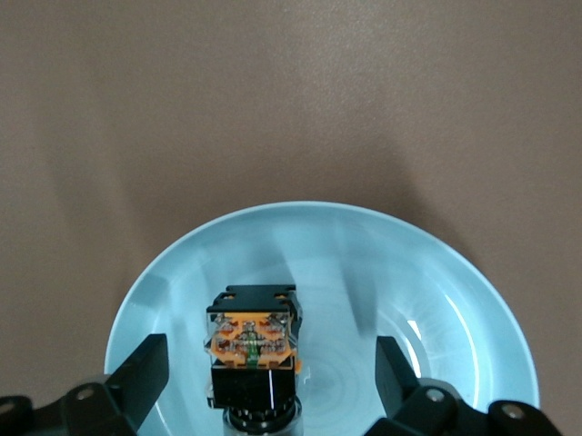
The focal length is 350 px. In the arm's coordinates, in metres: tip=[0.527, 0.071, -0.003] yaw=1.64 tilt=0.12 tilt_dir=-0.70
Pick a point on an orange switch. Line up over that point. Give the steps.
Orange switch: pixel (253, 351)
Spot straight below the gripper: (271, 355)
Error right in the image ≈ -0.004 m
Error up in the image ≈ 0.015 m
Image right, in the arm's axes = (cos(yaw), sin(yaw)) = (cos(1.64), sin(1.64)) = (-0.069, 0.998)
Image up, in the arm's axes = (-sin(yaw), cos(yaw)) = (-0.998, -0.069)
Move = error right × image right + error up × image up = -0.004 × (-0.069, 0.998) + 0.015 × (-0.998, -0.069) = (-0.015, -0.005) m
New position = tip + move = (0.527, 0.071) + (-0.015, -0.005) = (0.512, 0.066) m
Distance to move = √((-0.015)² + (-0.005)²) = 0.016 m
Lined up before the move (within 0.02 m)? 0.016 < 0.02, so yes
